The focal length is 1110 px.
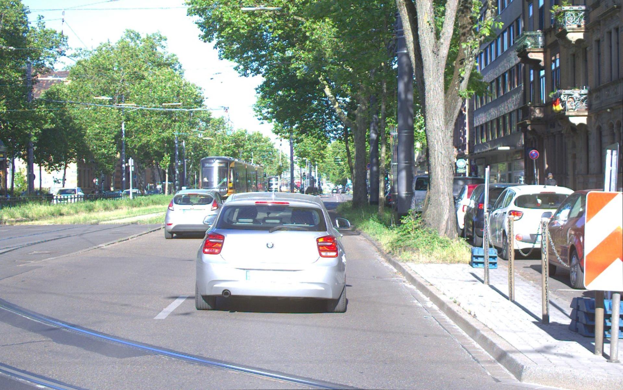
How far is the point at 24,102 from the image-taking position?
3148 inches

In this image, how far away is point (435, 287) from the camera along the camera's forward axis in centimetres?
1559

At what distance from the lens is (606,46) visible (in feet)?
160

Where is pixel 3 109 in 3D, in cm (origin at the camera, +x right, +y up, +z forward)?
(-2141, 566, 7777)

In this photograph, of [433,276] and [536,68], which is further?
[536,68]

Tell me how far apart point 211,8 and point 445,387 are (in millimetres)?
43508

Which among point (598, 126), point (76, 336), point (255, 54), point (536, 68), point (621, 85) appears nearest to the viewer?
point (76, 336)

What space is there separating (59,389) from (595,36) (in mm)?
44884

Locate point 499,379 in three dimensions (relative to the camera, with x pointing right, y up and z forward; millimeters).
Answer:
(1433, -1405, 8364)

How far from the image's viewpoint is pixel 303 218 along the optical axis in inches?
486

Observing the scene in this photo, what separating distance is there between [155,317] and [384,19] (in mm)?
27776

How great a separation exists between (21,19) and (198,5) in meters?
24.6

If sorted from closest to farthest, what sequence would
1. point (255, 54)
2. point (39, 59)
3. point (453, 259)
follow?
point (453, 259) → point (255, 54) → point (39, 59)

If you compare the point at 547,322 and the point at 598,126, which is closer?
the point at 547,322

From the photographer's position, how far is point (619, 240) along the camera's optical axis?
857 centimetres

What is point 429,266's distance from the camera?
19.3m

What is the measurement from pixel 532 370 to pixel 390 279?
9.79 m

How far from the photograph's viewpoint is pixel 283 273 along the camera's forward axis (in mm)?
11993

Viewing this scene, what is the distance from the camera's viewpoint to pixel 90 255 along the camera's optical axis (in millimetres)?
22096

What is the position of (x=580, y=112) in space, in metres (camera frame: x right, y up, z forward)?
(12.06, 3.46, 49.36)

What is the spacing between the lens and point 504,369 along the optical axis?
29.2 ft

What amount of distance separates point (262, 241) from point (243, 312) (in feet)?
3.57

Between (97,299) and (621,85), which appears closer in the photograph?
(97,299)
